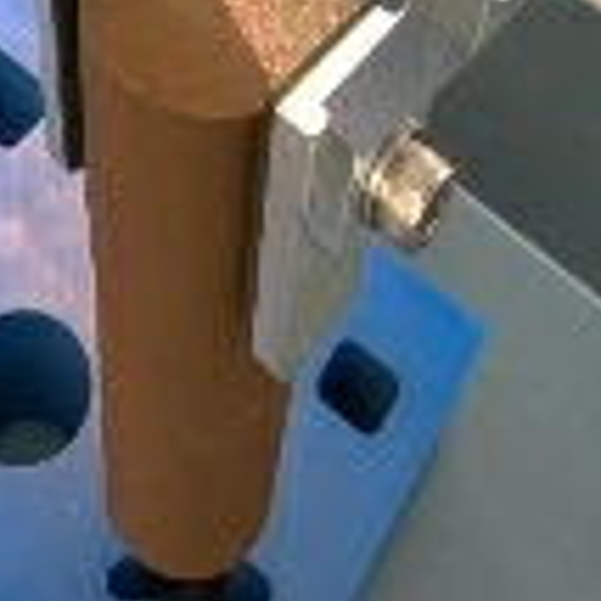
Of the two, the surface at x=424, y=334 and the surface at x=379, y=109, the farther is the surface at x=424, y=334.
Of the two, the surface at x=322, y=311 and the surface at x=384, y=255, the farther is the surface at x=384, y=255.
Of the two, the surface at x=193, y=47 and the surface at x=126, y=513, the farther is the surface at x=126, y=513.
From where the picture was taken, the surface at x=322, y=131 is about 0.110 m away.
